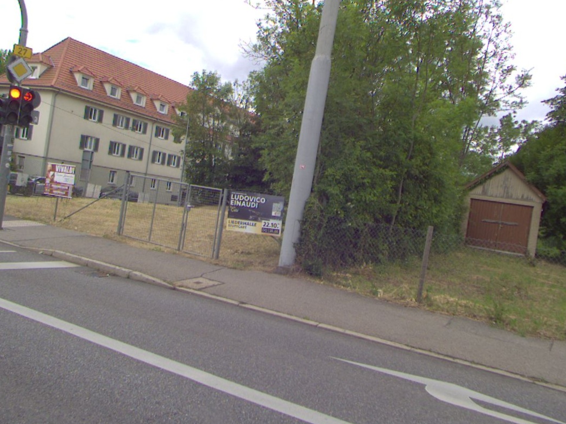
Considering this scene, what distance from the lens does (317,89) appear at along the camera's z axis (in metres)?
10.4

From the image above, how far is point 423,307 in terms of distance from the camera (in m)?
9.06

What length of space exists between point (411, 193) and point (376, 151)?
2222 millimetres

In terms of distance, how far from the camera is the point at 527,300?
11238 mm

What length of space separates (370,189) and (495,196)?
13.6 meters

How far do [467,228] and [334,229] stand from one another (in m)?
14.2

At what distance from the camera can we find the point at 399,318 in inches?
321

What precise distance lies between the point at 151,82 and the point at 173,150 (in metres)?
8.44

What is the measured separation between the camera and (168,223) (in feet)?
57.4

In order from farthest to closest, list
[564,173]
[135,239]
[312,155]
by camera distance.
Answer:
[564,173], [135,239], [312,155]

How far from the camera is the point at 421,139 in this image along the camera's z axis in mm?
13319

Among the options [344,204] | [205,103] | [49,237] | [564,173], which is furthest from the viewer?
[205,103]

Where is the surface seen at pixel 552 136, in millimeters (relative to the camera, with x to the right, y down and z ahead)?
(11437, -3119, 23219)

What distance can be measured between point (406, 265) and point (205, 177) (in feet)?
104

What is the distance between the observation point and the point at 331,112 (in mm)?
13002

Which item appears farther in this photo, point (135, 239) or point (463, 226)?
point (463, 226)

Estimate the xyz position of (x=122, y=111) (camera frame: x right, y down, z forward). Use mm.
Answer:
(-17058, -10244, 55648)

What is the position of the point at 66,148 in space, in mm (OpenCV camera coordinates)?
(-20878, -5841, 50308)

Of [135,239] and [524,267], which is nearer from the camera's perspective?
[135,239]

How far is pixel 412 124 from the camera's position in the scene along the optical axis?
13.0m

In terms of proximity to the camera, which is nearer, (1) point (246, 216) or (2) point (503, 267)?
(1) point (246, 216)

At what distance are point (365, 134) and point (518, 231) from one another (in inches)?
534

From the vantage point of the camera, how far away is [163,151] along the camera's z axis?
62.6m
